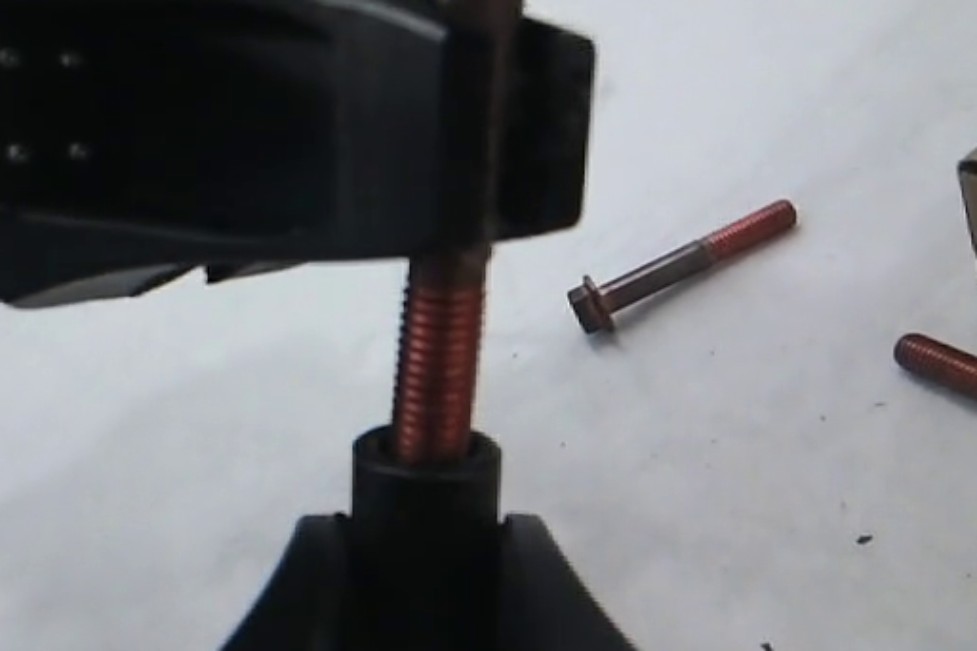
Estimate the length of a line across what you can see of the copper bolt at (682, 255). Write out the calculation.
Actual size ~ 7.6 cm
Edge pixels: (577, 315), (781, 200)
Apparent size = sqrt((781 - 577)**2 + (315 - 200)**2) = 234 px
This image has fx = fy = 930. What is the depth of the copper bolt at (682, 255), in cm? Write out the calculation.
Depth = focal length * actual size / apparent size = 930 * 7.6 / 234 = 30.2 cm
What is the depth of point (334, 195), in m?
0.094
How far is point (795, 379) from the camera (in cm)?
26.1
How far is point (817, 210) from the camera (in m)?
0.302
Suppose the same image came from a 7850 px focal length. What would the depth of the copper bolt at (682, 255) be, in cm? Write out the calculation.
Depth = focal length * actual size / apparent size = 7850 * 7.6 / 234 = 255.0 cm
